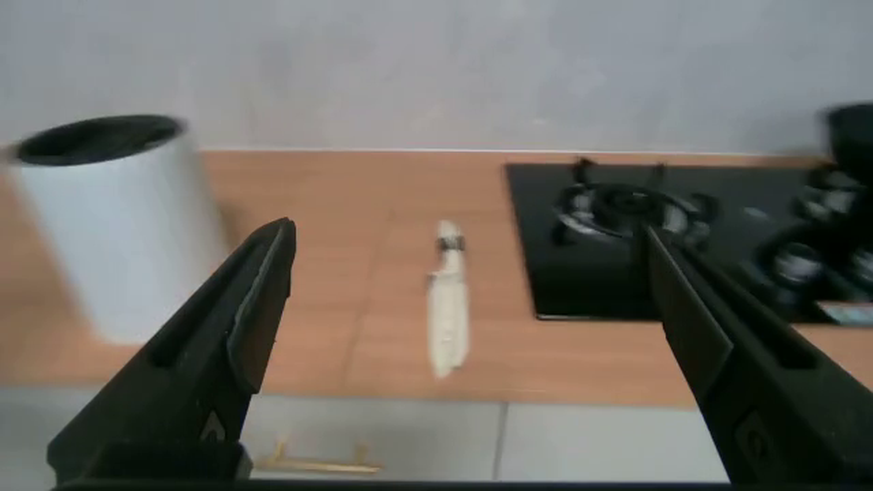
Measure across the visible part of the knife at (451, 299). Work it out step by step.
True span ≈ 4.8 cm
Endpoints: (427, 299), (468, 299)
Span in pixels = 468 − 427 = 41 px
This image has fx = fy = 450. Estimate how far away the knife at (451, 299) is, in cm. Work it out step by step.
Depth = focal length × true span / span in pixels = 450 × 4.8 / 41 = 52.7 cm
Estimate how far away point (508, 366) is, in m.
0.455
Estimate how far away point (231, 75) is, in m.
0.854
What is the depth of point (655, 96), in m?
0.863
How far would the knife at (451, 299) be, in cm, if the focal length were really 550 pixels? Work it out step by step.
Depth = focal length × true span / span in pixels = 550 × 4.8 / 41 = 64.4 cm
